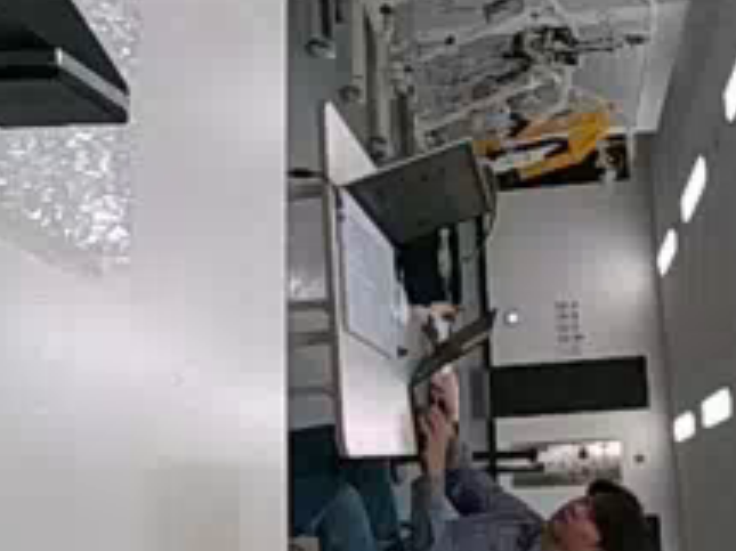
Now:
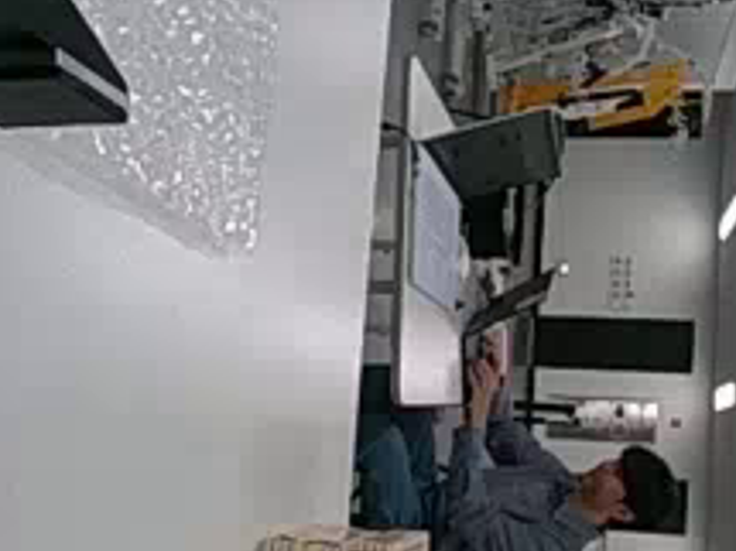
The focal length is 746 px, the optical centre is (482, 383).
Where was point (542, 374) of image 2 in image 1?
[502, 425]
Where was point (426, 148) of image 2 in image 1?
[349, 192]
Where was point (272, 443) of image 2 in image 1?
[180, 489]
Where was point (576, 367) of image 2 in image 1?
[535, 414]
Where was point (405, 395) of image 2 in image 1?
[352, 446]
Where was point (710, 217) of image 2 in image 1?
[648, 254]
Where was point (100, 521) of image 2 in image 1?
out of view
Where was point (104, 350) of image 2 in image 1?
out of view
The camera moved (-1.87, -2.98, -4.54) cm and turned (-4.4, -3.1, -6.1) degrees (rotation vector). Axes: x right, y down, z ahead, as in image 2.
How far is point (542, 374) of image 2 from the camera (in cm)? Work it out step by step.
In image 1: (502, 425)
Lens distortion: small
With the camera's turn undone = (502, 425) rotated by (4.4, 3.1, 6.1) degrees = (541, 372)
Disparity in y = 372 − 374 = -2 px, too small to triangulate
Depth by eye ≈ 820.5 cm
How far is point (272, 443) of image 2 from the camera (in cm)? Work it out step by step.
In image 1: (180, 489)
Lens distortion: small
With the camera's turn undone = (180, 489) rotated by (4.4, 3.1, 6.1) degrees = (221, 400)
Disparity in x = 221 − 272 = -51 px
Pixels from centre = 221 − 482 = -261 px
Depth = (focal length × move right − pixels from centre × move ahead) / disparity = (746 × (-1.87) − (-261) × (-4.54)) / (-51) = (-1395.02 − 1184.94) / (-51) = -2579.96 / (-51) = 50.6 cm
